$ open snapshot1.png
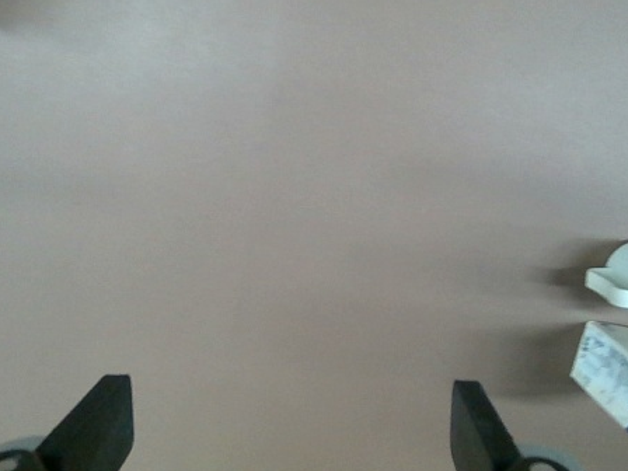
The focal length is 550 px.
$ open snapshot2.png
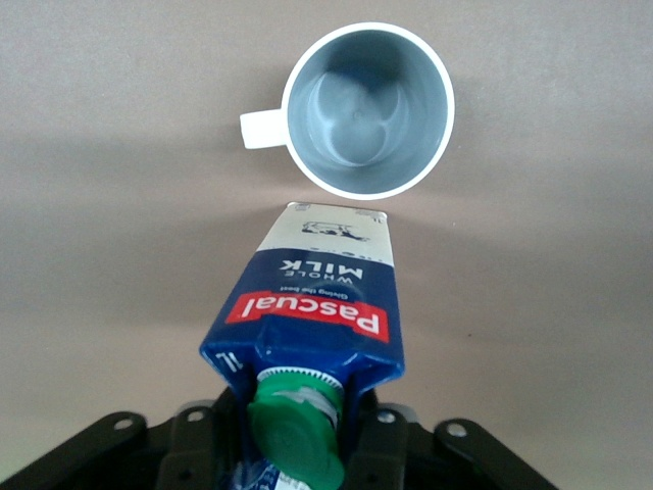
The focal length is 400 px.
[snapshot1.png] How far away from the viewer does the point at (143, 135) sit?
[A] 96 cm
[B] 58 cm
B
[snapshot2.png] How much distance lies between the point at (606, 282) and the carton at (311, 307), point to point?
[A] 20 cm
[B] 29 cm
B
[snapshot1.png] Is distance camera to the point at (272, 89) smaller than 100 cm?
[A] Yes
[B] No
A
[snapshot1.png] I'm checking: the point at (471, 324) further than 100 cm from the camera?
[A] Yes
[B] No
B
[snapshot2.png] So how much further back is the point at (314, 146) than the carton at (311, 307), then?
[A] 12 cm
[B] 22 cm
A
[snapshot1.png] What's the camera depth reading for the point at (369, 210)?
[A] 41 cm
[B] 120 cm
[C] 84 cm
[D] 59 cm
D
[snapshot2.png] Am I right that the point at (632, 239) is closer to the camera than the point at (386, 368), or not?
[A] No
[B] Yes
A
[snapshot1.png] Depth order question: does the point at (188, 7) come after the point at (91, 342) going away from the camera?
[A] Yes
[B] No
B
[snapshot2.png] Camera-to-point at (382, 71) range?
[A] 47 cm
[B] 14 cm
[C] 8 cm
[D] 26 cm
D
